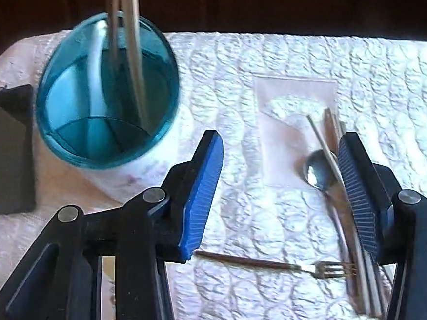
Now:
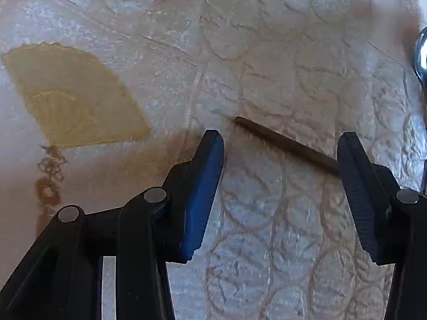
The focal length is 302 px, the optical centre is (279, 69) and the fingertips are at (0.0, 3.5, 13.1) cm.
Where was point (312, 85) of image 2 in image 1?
[232, 224]
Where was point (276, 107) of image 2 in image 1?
[214, 241]
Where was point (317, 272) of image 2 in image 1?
out of view
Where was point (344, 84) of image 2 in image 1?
[252, 218]
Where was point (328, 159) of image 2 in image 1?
[253, 260]
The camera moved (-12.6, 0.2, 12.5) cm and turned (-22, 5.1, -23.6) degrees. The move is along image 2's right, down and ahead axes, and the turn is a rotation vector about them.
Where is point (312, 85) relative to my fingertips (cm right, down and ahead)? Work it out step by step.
Same point in image 1: (232, 224)
Lens distortion: too large to triangulate
Depth: about 16.8 cm
Right of the camera = (x - centre x) * depth / focal length = (312 - 279) * 16.8 / 302 = 1.8 cm
Down from the camera = (y - centre y) * depth / focal length = (85 - 69) * 16.8 / 302 = 0.9 cm
From the fingertips = (right, down, depth) - fingertips = (1.8, 0.9, 16.8) - (0.0, 3.5, 13.1) = (1.8, -2.6, 3.7) cm
Would the fingertips close on that exact spot? no
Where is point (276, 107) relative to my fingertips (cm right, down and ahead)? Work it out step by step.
Same point in image 1: (214, 241)
Lens distortion: too large to triangulate
Depth: about 15.6 cm
Right of the camera = (x - centre x) * depth / focal length = (276 - 279) * 15.6 / 302 = -0.2 cm
Down from the camera = (y - centre y) * depth / focal length = (107 - 69) * 15.6 / 302 = 2.0 cm
From the fingertips = (right, down, depth) - fingertips = (-0.2, 2.0, 15.6) - (0.0, 3.5, 13.1) = (-0.2, -1.5, 2.5) cm
Would the fingertips close on that exact spot? no
